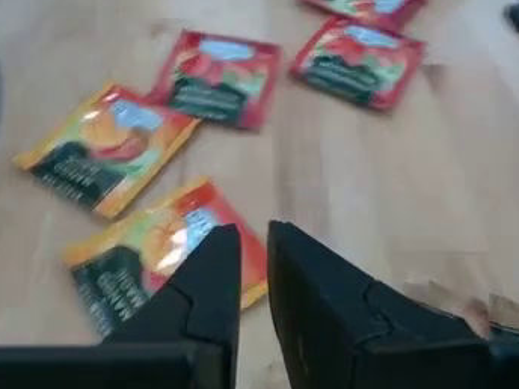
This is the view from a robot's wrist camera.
Input: gripper pushed 4 cm where it points... still short of the orange sachet located at (147,251)?
Output: Yep.
Input: Looking down from my wrist, is the orange sachet located at (147,251) off to my left?
Output: Yep.
Input: From what the wrist cam shows, up or down to be dead-on the orange sachet located at (147,251)? Tell me briefly.
Output: Should be down.
